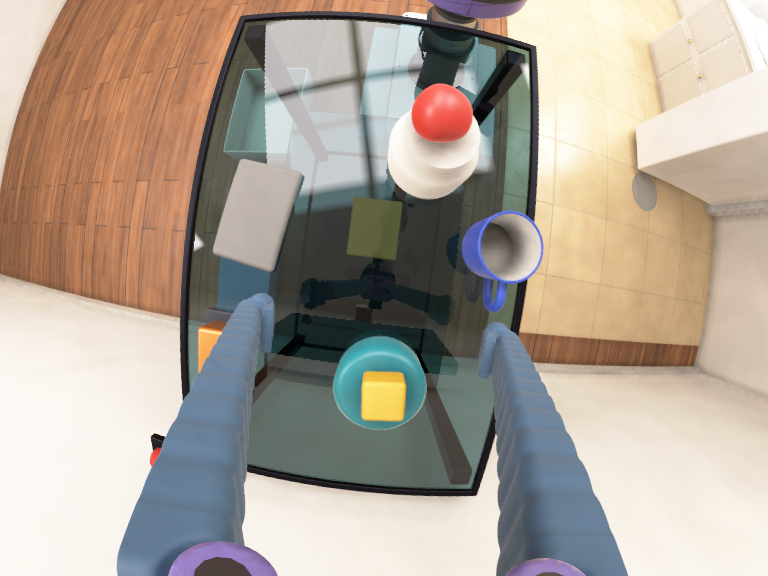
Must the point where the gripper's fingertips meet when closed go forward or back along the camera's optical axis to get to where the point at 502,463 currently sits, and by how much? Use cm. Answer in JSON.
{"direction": "back", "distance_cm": 18.5}

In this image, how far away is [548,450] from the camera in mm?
90

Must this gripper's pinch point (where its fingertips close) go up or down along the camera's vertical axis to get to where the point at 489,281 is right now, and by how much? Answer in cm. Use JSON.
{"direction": "up", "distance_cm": 5.0}

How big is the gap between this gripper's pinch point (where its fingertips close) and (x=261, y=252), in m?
0.188

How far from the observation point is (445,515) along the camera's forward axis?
1.373ft

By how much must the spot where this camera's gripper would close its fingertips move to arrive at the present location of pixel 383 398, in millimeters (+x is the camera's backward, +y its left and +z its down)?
(-23, -5, 70)

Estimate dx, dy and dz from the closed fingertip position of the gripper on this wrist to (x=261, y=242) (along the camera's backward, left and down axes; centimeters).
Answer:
(-8.3, 14.5, -9.8)

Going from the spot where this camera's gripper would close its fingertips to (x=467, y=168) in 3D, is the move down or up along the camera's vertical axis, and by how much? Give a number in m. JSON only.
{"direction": "up", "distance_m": 0.167}

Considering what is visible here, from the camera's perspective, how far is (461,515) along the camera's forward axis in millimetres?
419

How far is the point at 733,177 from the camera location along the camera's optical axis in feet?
2.664

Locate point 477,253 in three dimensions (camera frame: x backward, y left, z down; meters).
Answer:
(-0.328, -0.096, -0.035)

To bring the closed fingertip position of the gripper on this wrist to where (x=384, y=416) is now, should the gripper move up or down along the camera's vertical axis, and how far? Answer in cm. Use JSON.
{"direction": "down", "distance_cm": 9.1}

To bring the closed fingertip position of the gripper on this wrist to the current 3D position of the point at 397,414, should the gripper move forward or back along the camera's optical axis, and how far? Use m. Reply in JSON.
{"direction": "forward", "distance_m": 0.025}

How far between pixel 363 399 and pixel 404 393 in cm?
4.2

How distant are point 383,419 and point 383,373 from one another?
51 millimetres

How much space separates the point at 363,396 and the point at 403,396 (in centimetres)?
4.1

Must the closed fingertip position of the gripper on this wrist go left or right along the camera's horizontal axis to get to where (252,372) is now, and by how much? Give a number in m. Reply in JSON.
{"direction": "left", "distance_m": 0.061}

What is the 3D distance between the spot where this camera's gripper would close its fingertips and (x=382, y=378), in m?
0.063

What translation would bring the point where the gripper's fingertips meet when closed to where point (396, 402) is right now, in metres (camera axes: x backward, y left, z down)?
(-0.024, -0.018, 0.075)

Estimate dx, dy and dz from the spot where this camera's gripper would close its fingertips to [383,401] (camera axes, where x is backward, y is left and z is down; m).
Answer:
(-0.023, -0.005, 0.074)
